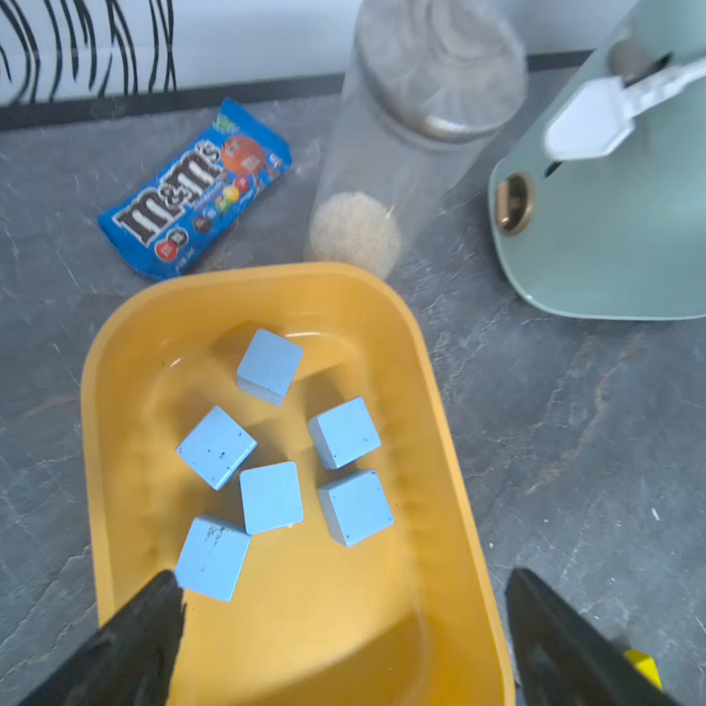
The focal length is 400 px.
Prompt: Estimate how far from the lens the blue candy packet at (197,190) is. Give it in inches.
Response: About 10.4 in.

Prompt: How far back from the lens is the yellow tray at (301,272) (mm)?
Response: Roughly 206 mm from the viewpoint.

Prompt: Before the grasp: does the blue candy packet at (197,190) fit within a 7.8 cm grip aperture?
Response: Yes

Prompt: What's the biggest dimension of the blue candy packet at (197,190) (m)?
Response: It measures roughly 0.133 m.

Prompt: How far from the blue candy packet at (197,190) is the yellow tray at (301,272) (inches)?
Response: Just about 4.5 in.

